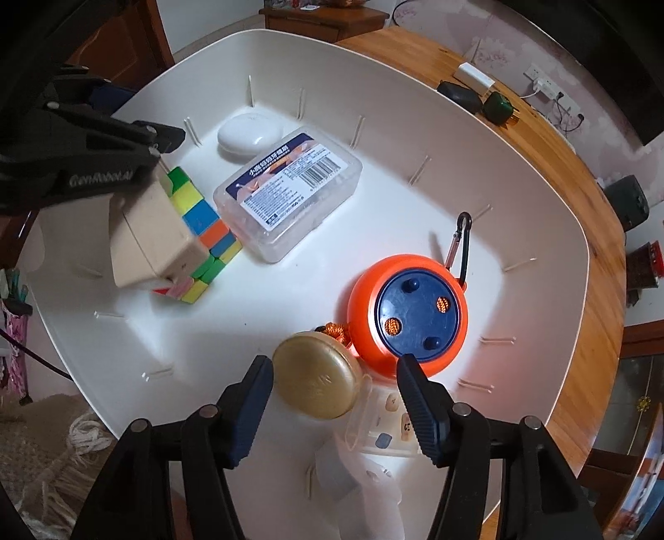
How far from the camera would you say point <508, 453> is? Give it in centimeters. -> 5.8 centimeters
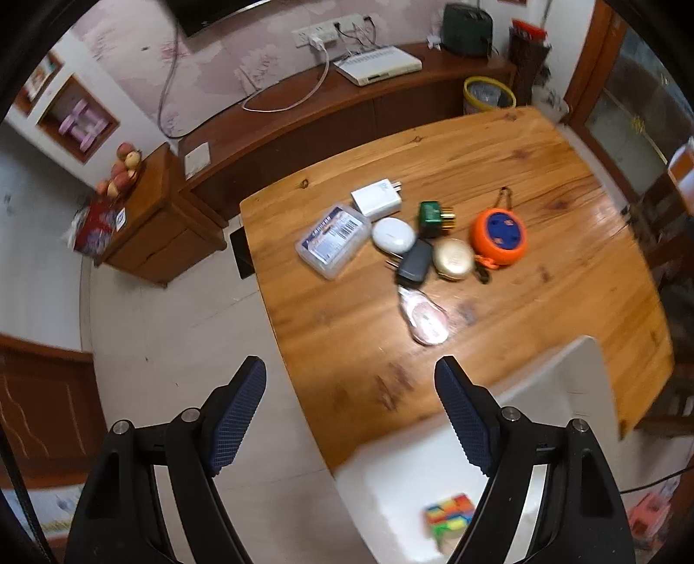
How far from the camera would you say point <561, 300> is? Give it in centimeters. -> 28.1 centimeters
